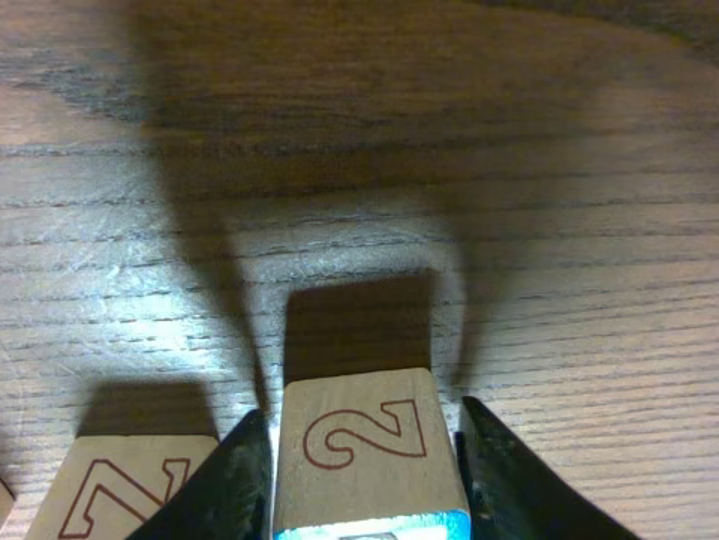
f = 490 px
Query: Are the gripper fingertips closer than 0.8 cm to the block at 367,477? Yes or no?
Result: no
